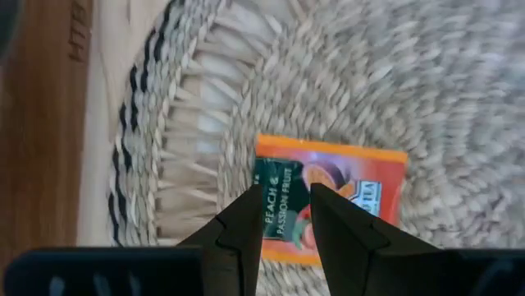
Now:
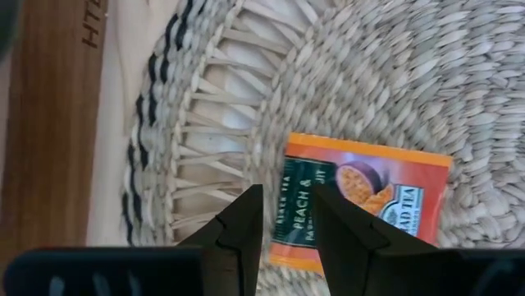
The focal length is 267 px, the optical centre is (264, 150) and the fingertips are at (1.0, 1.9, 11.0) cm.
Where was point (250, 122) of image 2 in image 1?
[223, 126]
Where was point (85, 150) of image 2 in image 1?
[74, 154]
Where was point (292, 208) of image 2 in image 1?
[264, 204]
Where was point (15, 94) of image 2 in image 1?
[6, 106]
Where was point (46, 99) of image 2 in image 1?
[35, 110]
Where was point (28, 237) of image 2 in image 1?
[21, 236]
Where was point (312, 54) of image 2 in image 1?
[278, 63]
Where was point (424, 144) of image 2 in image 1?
[383, 142]
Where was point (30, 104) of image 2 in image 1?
[19, 114]
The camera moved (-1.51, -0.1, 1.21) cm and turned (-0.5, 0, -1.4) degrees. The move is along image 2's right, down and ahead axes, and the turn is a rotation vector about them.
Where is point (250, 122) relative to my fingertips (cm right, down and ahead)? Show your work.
In image 1: (223, 126)
Lens distortion: small
With the camera's turn undone = (223, 126) rotated by (0.5, 0, 1.4) degrees = (224, 123)
Parallax in x = 224 - 250 = -26 px
Pixels from centre = 224 - 264 = -40 px
Depth = (focal length * move right - pixels from centre * move ahead) / parallax = (267 * (-1.51) - (-40) * 1.21) / (-26) = (-403.17 - (-48.4)) / (-26) = -354.77 / (-26) = 13.6 cm
Right of the camera = (x - centre x) * depth / focal length = (250 - 264) * 13.6 / 267 = -0.7 cm
Down from the camera = (y - centre y) * depth / focal length = (122 - 150) * 13.6 / 267 = -1.4 cm
From the fingertips = (right, down, depth) - fingertips = (-0.7, -1.4, 13.6) - (1.0, 1.9, 11.0) = (-1.7, -3.3, 2.6) cm
Between the fingers? no
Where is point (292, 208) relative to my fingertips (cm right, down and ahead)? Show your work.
In image 1: (264, 204)
Lens distortion: small
With the camera's turn undone = (264, 204) rotated by (0.5, 0, 1.4) degrees = (263, 202)
Parallax in x = 263 - 292 = -29 px
Pixels from centre = 263 - 264 = -1 px
Depth = (focal length * move right - pixels from centre * move ahead) / parallax = (267 * (-1.51) - (-1) * 1.21) / (-29) = (-403.17 - (-1.21)) / (-29) = -401.96 / (-29) = 13.9 cm
Right of the camera = (x - centre x) * depth / focal length = (292 - 264) * 13.9 / 267 = 1.5 cm
Down from the camera = (y - centre y) * depth / focal length = (208 - 150) * 13.9 / 267 = 3.0 cm
From the fingertips = (right, down, depth) - fingertips = (1.5, 3.0, 13.9) - (1.0, 1.9, 11.0) = (0.5, 1.1, 2.9) cm
Between the fingers? no
